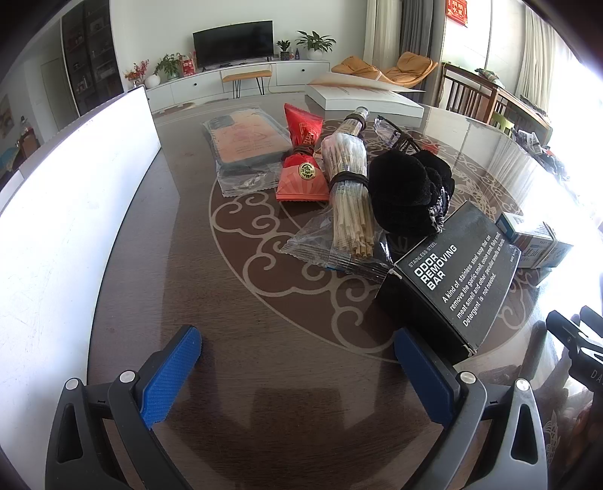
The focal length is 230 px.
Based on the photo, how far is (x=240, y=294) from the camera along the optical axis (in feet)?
0.425

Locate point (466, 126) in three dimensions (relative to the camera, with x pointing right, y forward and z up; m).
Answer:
(0.407, 0.369, 0.323)

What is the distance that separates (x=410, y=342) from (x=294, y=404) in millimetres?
61

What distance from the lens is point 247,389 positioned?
99 mm

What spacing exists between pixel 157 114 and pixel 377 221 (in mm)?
2958

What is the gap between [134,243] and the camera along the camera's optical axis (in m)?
0.155

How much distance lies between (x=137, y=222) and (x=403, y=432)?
0.243m

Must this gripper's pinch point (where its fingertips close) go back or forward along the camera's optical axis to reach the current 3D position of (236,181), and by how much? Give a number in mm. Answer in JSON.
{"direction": "forward", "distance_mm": 58}

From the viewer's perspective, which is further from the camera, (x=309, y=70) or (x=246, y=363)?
(x=309, y=70)

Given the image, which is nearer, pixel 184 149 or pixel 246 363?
pixel 246 363

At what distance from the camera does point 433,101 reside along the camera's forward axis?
5.484 ft

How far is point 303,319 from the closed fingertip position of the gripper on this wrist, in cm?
1.1

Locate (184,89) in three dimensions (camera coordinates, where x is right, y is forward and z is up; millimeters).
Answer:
(-1262, 1864, 1952)

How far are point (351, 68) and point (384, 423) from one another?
2.302 meters

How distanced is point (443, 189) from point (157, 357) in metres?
0.174

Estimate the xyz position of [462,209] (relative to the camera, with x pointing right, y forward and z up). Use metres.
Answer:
(0.111, 0.123, 0.035)

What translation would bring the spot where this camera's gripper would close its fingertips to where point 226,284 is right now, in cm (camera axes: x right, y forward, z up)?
(-4.1, 0.3, 2.1)

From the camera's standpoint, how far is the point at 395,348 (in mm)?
104

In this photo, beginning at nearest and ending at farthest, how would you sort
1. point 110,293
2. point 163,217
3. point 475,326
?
point 475,326, point 110,293, point 163,217

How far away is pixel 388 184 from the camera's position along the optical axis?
0.358 feet

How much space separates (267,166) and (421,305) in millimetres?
174

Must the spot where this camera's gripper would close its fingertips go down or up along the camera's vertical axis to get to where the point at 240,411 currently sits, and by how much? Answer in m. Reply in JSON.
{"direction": "down", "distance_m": 0.037}

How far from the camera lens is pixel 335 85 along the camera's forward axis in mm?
354

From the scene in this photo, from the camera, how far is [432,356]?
7.7 centimetres

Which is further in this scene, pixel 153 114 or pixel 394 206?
pixel 153 114

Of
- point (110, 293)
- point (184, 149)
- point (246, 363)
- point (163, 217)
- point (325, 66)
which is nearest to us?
point (246, 363)

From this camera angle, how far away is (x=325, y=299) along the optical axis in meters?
0.127
